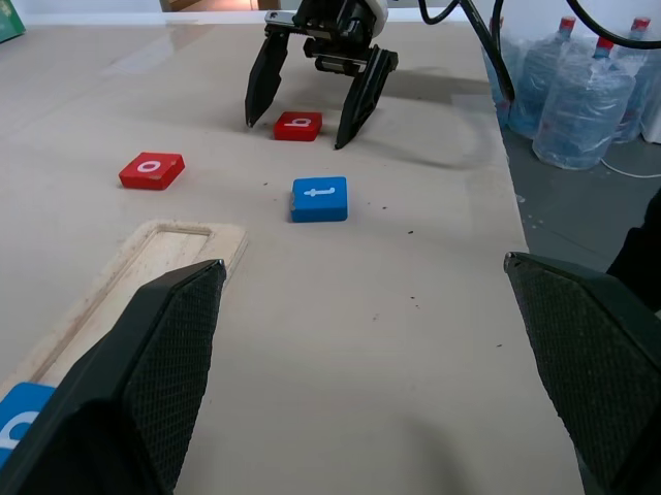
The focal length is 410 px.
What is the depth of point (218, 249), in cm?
20.4
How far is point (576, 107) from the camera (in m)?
1.068
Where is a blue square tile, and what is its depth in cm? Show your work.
Position in the image: (320, 200)
Edges: (292, 200), (347, 198)
Apparent size = sqrt((347 - 292)^2 + (200 - 198)^2) = 55 px
Real size: about 3.0 cm
Distance from the camera = focal length * real size / apparent size = 410 * 3.0 / 55 = 22.4 cm
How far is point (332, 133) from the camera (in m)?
0.303
